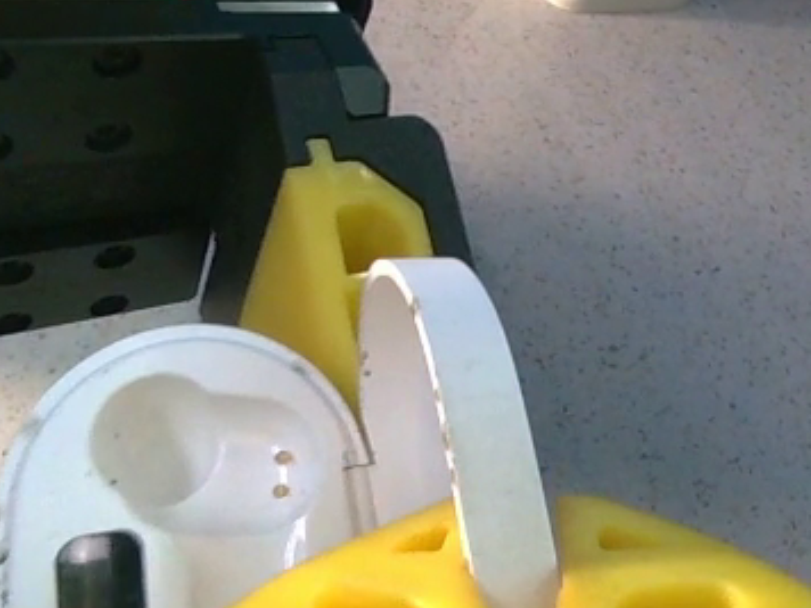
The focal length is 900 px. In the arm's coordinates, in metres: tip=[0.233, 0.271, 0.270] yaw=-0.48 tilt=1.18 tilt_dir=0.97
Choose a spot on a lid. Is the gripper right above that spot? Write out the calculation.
Lid: at (470, 431)
Going straight down, the gripper lands: below the picture
Gap right in the picture ≈ -0.011 m
Gap up in the picture ≈ 0.001 m
Picture right, in the arm's axes = (cos(yaw), sin(yaw)) = (cos(-0.48), sin(-0.48)) = (0.887, -0.462)
Picture up, in the arm's axes = (-sin(yaw), cos(yaw)) = (0.462, 0.887)
Move = gap right * picture right + gap up * picture up = -0.011 * (0.887, -0.462) + 0.001 * (0.462, 0.887) = (-0.009, 0.006) m
New position = tip + move = (0.233, 0.271) + (-0.009, 0.006) = (0.224, 0.277) m
Distance to move = sqrt((-0.009)^2 + 0.006^2) = 0.011 m
Lined up (within 0.02 m)? 0.011 < 0.02, so yes
